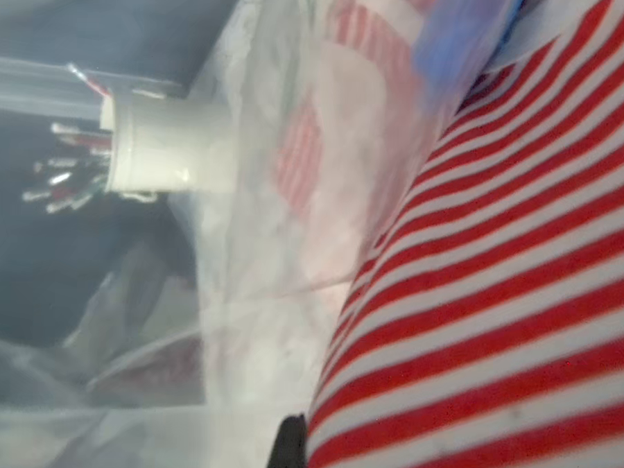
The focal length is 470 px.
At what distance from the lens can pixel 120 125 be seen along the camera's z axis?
0.404 m

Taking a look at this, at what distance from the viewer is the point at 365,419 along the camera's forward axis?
0.093 m

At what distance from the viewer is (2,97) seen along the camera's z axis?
0.558 metres

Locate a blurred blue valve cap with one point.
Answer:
[462, 22]

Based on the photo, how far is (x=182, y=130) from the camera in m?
0.428

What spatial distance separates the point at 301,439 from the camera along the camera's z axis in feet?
0.296

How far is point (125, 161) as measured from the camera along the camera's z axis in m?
0.414
